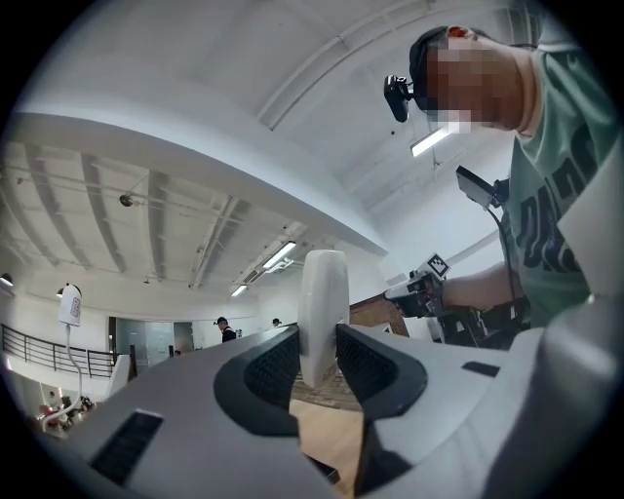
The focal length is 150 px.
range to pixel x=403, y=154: 2.03 m
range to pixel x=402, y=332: 2.69 m
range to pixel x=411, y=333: 2.38 m
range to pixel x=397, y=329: 2.78 m
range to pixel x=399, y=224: 2.87 m
